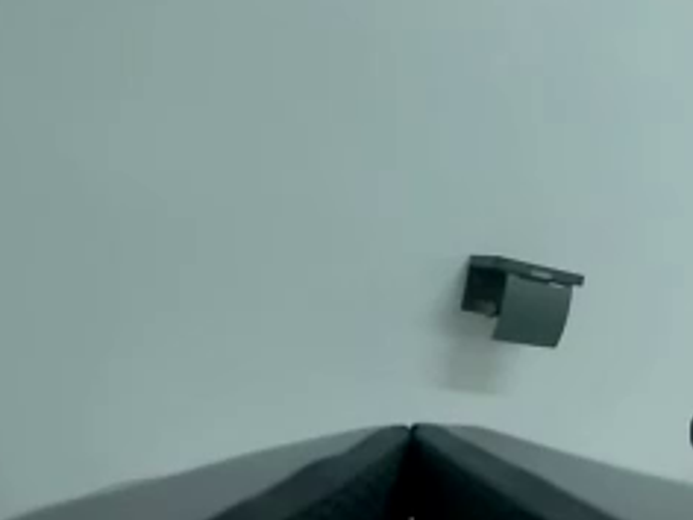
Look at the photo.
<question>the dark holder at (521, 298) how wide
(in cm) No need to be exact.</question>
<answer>It's about 13 cm across.</answer>
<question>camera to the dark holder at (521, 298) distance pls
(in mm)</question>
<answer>About 671 mm.</answer>
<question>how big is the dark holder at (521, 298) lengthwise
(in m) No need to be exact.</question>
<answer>Best guess, 0.18 m.</answer>
